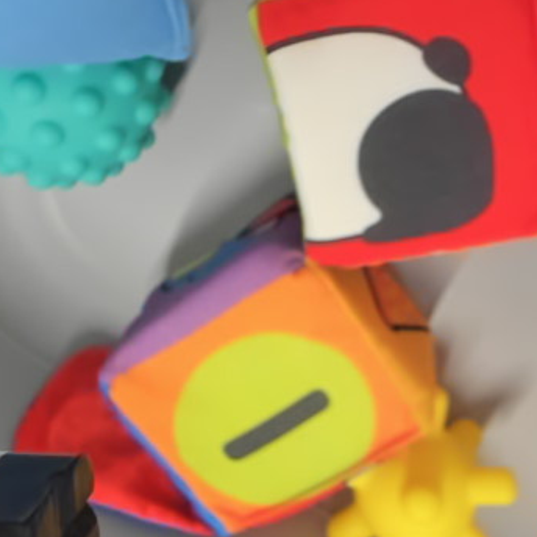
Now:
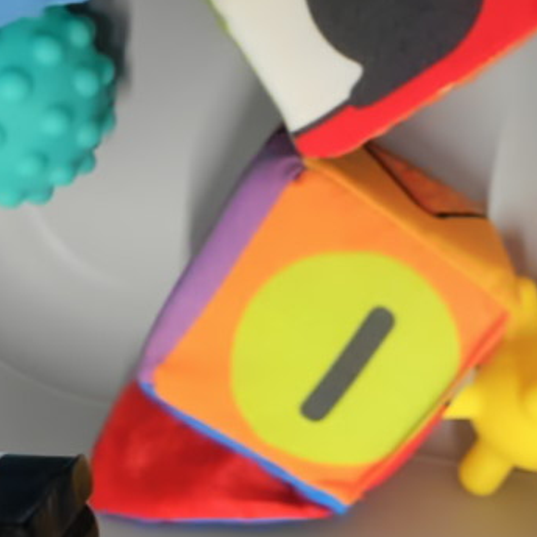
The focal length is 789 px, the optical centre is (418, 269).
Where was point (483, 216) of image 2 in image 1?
[426, 328]
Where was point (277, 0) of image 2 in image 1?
[335, 142]
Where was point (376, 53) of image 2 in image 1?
[396, 210]
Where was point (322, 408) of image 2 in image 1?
[241, 451]
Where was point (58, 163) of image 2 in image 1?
[95, 168]
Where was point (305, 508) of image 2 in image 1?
[194, 523]
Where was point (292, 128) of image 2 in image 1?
[308, 236]
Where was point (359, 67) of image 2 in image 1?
[379, 215]
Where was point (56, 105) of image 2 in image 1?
[115, 127]
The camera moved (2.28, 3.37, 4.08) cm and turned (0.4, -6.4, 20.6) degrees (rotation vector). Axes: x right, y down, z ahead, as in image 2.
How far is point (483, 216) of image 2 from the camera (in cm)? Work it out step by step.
Same point in image 1: (426, 328)
Lens distortion: small
Without the rotation = (426, 328) rotated by (-0.4, 6.4, -20.6) degrees = (534, 312)
Parallax in y = 312 − 216 = 96 px
Pixels from centre = 312 − 269 = 43 px
Depth = (focal length × move down − pixels from centre × move ahead) / parallax = (789 × 3.37 − 43 × 4.08) / 96 = (2658.93 − 175.44) / 96 = 2483.49 / 96 = 25.9 cm
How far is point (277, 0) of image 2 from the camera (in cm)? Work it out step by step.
Same point in image 1: (335, 142)
Lens distortion: small
Without the rotation = (335, 142) rotated by (-0.4, 6.4, -20.6) degrees = (384, 170)
Parallax in y = 170 − 0 = 170 px
Pixels from centre = 170 − 269 = -99 px
Depth = (focal length × move down − pixels from centre × move ahead) / parallax = (789 × 3.37 − (-99) × 4.08) / 170 = (2658.93 − (-403.92)) / 170 = 3062.85 / 170 = 18.0 cm
